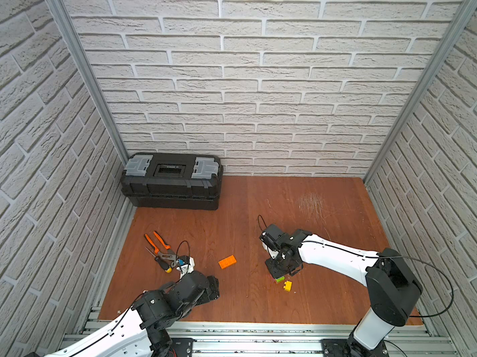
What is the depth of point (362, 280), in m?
0.50
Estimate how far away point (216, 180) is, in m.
1.00
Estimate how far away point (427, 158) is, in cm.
87.2
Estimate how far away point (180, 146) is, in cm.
112.0
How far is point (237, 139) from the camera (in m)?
1.10
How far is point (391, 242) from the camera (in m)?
1.07
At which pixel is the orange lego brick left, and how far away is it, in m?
(230, 260), 0.943 m
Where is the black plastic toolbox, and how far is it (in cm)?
(173, 180), 98.4 cm
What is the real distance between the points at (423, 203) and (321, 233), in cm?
37.9
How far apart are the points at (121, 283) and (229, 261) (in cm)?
40.6
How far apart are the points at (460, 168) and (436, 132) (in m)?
0.17
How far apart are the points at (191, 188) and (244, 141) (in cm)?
33.1
